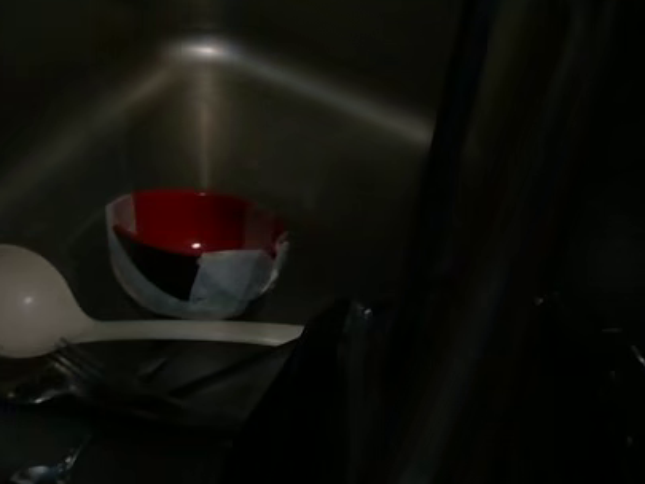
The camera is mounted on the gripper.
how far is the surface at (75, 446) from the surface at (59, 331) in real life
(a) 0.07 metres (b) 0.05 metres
(a) 0.07 metres
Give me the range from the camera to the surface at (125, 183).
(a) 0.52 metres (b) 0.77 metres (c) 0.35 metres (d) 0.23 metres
(a) 0.52 metres
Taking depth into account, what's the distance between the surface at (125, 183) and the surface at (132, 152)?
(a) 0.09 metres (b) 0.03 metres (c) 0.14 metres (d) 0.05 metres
(b) 0.03 metres
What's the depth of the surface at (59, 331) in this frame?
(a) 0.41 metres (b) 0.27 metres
(a) 0.41 metres
